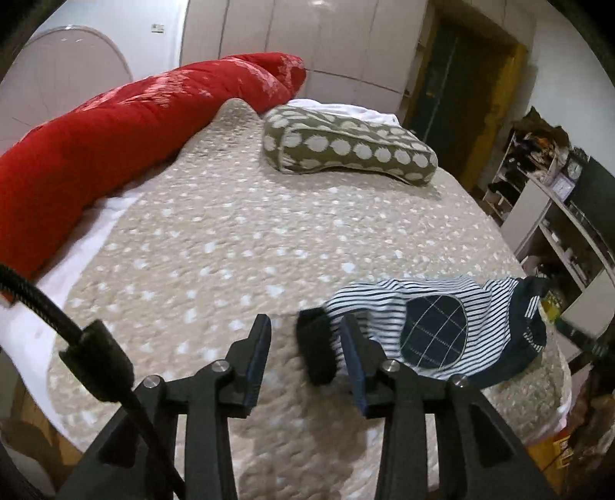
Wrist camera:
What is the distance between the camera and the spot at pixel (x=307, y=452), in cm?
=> 14.3 cm.
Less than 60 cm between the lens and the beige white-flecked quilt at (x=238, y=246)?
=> yep
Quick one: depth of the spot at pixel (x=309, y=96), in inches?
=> It's roughly 68.8 in from the lens.
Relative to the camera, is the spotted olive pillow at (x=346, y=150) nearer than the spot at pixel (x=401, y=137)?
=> yep
